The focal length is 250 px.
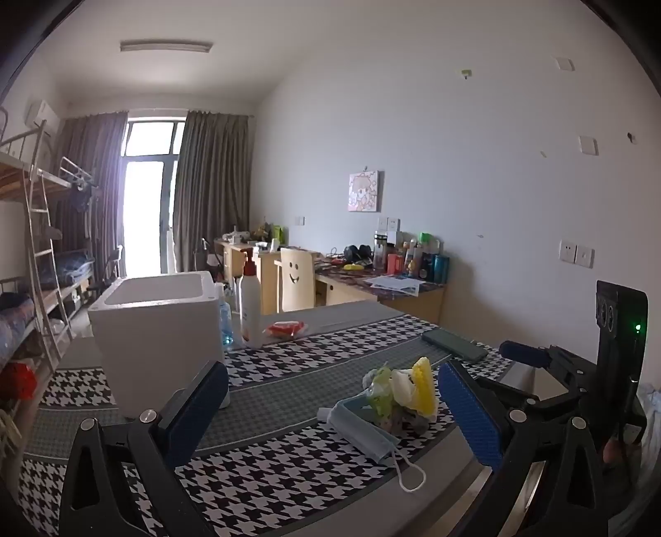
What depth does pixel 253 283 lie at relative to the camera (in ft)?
1.498

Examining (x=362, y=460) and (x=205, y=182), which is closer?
(x=362, y=460)

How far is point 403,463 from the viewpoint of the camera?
230mm

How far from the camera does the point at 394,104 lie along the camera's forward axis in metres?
1.364

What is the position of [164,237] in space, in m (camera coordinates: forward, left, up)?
(3.086, 2.462, 0.740)

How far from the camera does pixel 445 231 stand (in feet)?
4.160

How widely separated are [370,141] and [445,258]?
1.007 metres

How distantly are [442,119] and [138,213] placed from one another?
3.787 m

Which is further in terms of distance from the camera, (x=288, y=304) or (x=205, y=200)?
(x=205, y=200)

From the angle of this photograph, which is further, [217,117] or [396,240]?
[217,117]

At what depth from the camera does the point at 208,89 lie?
2.525 m

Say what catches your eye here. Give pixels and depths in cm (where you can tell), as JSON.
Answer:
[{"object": "white foam box", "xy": [159, 331], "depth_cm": 23.3}, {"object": "small blue bottle", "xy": [225, 318]}, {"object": "mask", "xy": [362, 430], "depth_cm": 24.6}, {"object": "foam net", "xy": [424, 386]}]

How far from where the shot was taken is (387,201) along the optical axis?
61.27 inches

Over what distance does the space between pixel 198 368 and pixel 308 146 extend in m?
2.444

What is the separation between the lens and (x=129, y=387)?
21.9 cm

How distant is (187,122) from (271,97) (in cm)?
128.2

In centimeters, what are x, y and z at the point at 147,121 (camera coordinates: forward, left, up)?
(239.2, 274.9, 247.3)

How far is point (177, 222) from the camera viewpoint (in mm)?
3034
